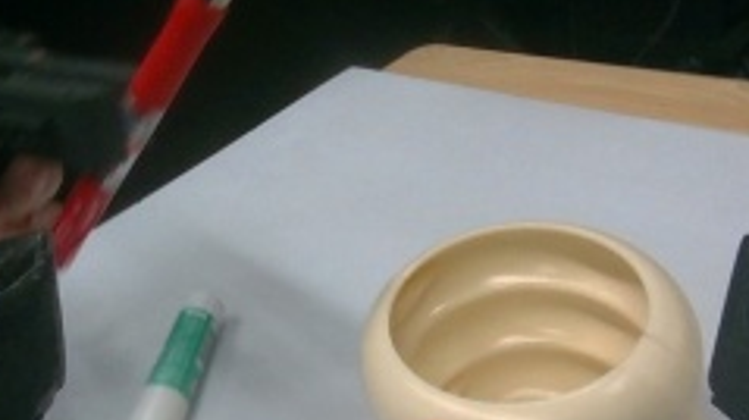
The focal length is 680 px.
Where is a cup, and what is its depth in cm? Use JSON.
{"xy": [534, 355], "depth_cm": 27.1}
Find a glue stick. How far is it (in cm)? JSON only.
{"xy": [161, 412], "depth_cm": 33.0}
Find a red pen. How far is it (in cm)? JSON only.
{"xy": [199, 10], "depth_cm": 17.1}
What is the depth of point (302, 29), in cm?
128.2
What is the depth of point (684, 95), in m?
0.491
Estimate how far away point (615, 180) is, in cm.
40.5
